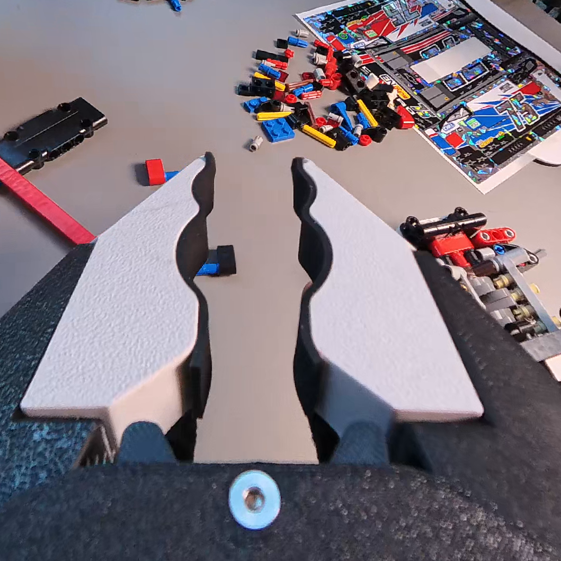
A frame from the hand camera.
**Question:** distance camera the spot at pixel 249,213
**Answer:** I'd say 0.227 m.

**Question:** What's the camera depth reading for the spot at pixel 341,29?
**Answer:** 0.323 m.

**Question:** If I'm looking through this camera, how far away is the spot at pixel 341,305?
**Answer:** Maybe 0.083 m.

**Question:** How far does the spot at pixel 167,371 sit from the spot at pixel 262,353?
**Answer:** It comes to 0.129 m.

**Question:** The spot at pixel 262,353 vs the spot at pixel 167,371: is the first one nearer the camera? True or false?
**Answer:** False.

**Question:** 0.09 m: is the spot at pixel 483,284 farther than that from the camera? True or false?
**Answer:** True.

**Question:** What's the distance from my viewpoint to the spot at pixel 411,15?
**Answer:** The camera is 0.348 m from the spot at pixel 411,15.

